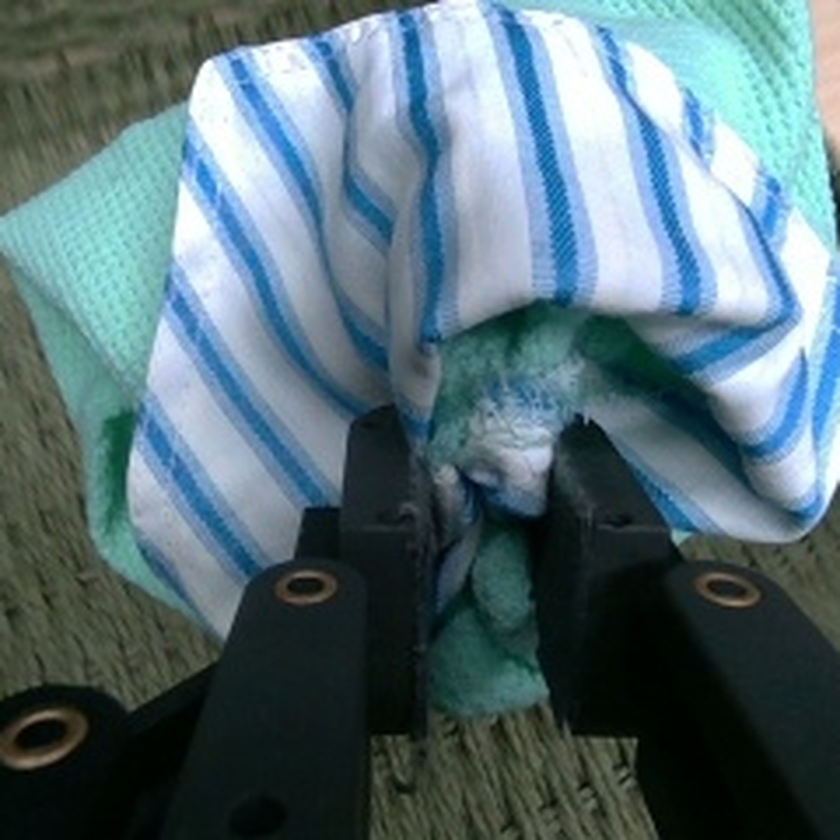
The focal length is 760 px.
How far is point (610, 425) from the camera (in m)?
0.10
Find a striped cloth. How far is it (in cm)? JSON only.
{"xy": [460, 169], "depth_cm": 8.3}
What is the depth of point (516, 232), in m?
0.08
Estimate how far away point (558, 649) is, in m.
0.08
